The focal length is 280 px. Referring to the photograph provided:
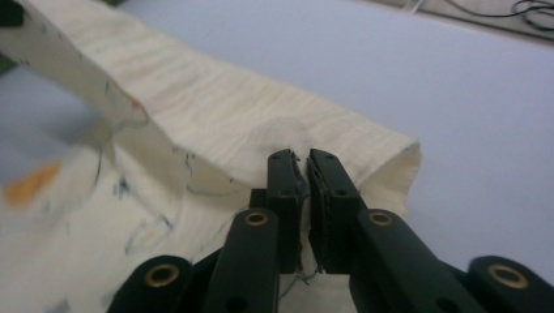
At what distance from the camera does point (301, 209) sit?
82 millimetres

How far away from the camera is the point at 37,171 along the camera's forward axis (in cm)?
21.1

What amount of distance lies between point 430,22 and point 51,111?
1.231 ft

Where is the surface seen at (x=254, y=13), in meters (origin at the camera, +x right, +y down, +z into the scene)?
(-0.024, -0.161, 0.316)

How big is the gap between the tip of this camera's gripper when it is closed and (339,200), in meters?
0.039

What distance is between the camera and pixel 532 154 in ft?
0.667

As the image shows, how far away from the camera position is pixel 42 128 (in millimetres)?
238

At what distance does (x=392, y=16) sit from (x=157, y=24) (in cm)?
25.8

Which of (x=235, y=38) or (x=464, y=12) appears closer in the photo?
(x=235, y=38)

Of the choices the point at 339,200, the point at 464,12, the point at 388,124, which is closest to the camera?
the point at 339,200

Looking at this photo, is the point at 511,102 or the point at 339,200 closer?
the point at 339,200

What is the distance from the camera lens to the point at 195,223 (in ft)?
0.521

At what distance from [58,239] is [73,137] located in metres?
0.096

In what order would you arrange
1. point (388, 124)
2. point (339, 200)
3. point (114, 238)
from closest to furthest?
point (339, 200), point (114, 238), point (388, 124)

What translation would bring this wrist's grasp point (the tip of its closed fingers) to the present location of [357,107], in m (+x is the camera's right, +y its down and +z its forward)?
(0.058, -0.049, 0.121)

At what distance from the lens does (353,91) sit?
243 millimetres

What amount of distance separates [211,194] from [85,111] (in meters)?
0.167

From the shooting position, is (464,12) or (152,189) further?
(464,12)

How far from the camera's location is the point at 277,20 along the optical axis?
1.010ft

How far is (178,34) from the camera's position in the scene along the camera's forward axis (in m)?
0.302

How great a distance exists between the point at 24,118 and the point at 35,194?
9.3cm

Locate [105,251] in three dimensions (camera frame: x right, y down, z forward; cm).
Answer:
(-9.8, 5.4, 16.1)

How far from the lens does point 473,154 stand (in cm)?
20.5

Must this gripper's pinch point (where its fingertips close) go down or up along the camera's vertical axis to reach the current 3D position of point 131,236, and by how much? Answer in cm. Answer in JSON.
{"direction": "down", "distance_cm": 3.8}

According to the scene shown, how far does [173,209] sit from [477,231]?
0.186m

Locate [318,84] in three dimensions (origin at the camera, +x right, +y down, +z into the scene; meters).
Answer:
(0.037, -0.065, 0.250)

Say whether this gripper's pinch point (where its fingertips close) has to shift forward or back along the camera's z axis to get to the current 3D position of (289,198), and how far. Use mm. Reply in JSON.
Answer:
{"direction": "back", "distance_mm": 35}
